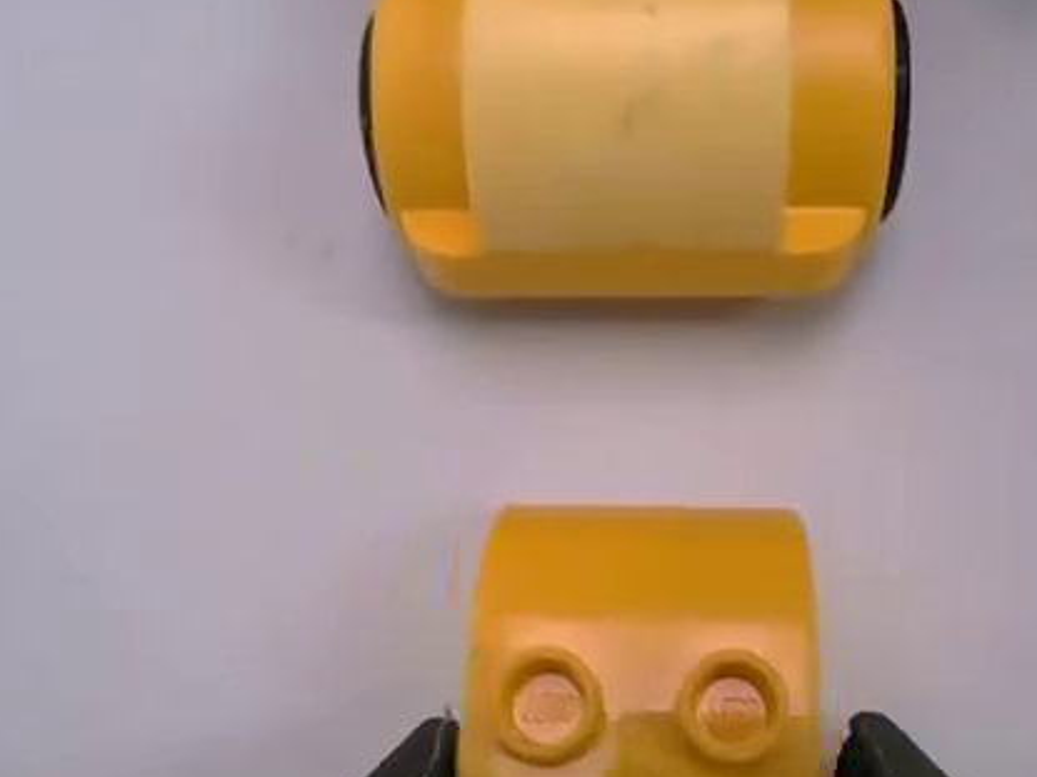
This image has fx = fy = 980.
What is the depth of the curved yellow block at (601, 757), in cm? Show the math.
Physical size ≈ 3.1 cm
Edge pixels: (458, 757), (825, 757)
Size in pixels = 825 - 458 = 367 px
Depth = focal length × physical size / size in pixels = 980 × 3.1 / 367 = 8.3 cm
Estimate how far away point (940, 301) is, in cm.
12.4
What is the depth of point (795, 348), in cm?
12.2
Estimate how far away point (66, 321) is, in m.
0.126
